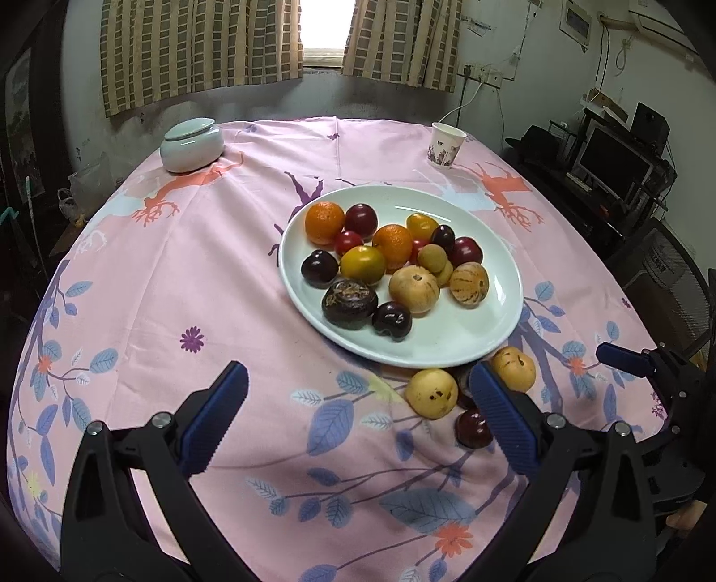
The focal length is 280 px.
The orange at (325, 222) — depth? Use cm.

27.3 centimetres

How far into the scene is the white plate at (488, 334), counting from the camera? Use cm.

23.6 centimetres

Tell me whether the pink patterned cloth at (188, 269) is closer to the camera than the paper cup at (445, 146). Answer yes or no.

yes

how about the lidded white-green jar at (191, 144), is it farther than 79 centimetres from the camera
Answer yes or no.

no

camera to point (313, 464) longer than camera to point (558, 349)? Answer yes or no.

no

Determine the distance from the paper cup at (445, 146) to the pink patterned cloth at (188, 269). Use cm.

47.9 centimetres

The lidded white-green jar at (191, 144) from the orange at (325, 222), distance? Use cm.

35.9 centimetres

